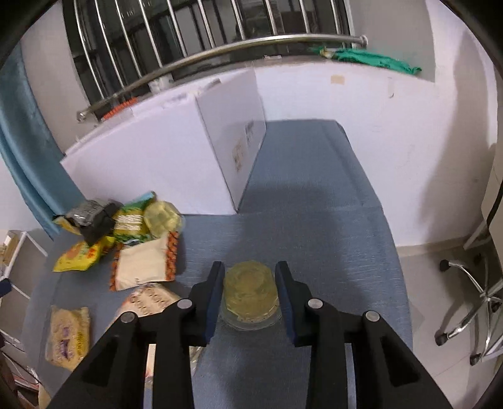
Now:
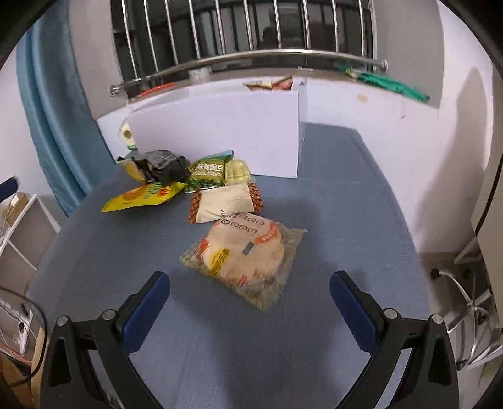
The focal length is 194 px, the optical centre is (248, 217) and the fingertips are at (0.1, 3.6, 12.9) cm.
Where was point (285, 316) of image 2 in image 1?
out of view
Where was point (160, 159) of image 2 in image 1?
[84, 215]
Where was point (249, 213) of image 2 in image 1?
[157, 286]
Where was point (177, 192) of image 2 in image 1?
[108, 247]
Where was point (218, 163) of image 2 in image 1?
[136, 212]
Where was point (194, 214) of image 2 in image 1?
[114, 281]
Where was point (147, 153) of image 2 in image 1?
[75, 208]
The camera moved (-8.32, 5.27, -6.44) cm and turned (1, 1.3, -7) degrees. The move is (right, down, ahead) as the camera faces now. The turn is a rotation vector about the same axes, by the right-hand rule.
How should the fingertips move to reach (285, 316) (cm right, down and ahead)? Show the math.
Match in image 1: out of view, so can't triangulate
Depth by eye ≈ 13.8 cm
Right of the camera ≈ 3.0 cm
Down from the camera ≈ 7.9 cm
Offset = (right, down, depth) − fingertips = (3.0, 7.9, 13.8) − (0.1, 3.6, 12.9) = (2.9, 4.3, 0.9) cm
Would the fingertips close on that exact spot? no
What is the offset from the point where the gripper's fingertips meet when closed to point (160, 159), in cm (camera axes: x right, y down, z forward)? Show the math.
Match in image 1: (84, 215)
Lens distortion: too large to triangulate
Depth by eye ≈ 23.2 cm
Right of the camera ≈ -11.8 cm
Down from the camera ≈ -7.7 cm
Offset = (right, down, depth) − fingertips = (-11.8, -7.7, 23.2) − (0.1, 3.6, 12.9) = (-11.9, -11.3, 10.3) cm
Would the fingertips close on that exact spot? no
